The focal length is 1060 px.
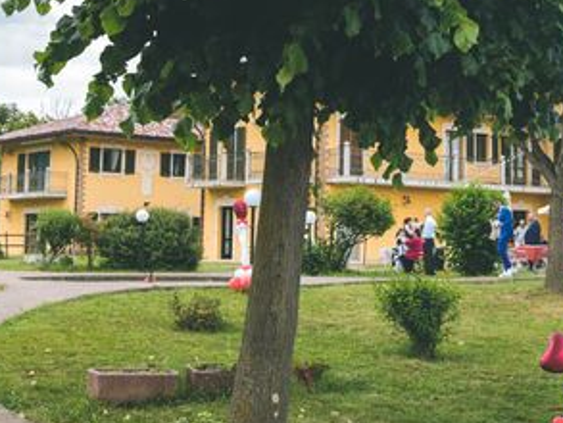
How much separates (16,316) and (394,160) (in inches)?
399

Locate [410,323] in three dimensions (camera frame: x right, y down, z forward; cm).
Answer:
(163, 142, 1347)

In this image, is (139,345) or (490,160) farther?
(490,160)

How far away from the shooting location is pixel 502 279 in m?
25.2

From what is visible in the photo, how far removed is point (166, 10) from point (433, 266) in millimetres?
21416

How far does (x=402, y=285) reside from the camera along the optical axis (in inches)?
539

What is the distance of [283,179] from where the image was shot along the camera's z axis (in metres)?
8.21

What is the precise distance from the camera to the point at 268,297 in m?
8.15

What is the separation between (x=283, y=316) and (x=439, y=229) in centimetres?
2102

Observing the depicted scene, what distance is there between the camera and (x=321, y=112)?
26.6 feet

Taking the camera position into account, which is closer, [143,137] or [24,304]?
[24,304]

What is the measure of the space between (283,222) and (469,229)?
2004 cm

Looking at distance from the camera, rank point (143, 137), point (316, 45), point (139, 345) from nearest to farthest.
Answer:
point (316, 45)
point (139, 345)
point (143, 137)

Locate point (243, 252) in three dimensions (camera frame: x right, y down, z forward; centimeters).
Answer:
(-80, 86, 2245)

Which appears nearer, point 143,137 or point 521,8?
point 521,8

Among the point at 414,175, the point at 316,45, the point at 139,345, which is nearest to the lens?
the point at 316,45

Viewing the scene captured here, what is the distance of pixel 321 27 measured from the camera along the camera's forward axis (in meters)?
6.76

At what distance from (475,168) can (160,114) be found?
3856 centimetres

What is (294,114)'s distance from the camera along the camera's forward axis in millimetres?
7044

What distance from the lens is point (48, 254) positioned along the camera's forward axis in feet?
98.4

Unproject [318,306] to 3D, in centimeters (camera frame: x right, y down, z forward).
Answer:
(62, 159, 1802)

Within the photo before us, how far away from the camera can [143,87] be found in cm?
754

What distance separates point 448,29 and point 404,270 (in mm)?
21881
